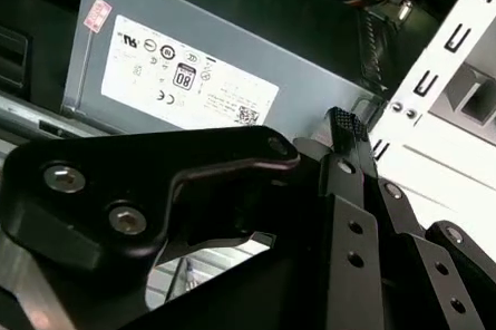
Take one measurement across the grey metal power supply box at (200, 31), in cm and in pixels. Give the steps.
Actual span ≈ 15.1 cm
Edge pixels: (77, 28), (362, 37)
Span in the image = √((362 - 77)² + (37 - 28)²) = 285 px
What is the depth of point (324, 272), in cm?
7.7
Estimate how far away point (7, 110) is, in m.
0.211
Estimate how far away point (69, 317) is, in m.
0.064
